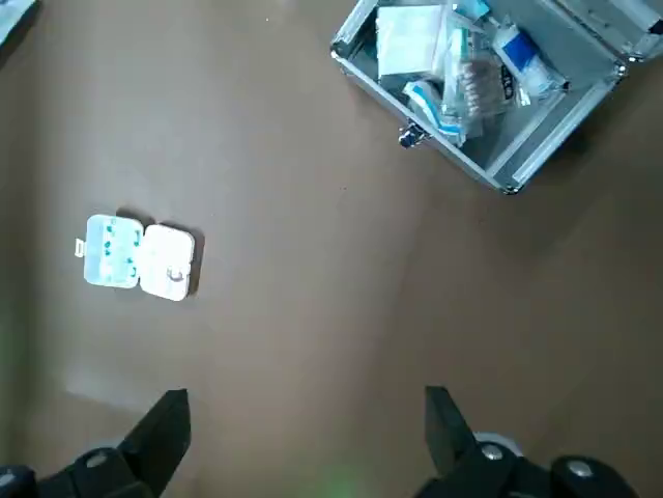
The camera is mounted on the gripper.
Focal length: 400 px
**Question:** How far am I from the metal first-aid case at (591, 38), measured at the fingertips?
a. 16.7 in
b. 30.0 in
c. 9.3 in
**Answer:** a

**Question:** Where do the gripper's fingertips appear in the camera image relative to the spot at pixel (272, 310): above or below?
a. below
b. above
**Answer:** a

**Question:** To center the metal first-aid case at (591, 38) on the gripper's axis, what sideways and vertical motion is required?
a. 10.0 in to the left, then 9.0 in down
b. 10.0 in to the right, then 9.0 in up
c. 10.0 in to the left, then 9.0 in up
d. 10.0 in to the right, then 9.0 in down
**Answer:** b

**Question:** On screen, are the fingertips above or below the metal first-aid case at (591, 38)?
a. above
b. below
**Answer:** b

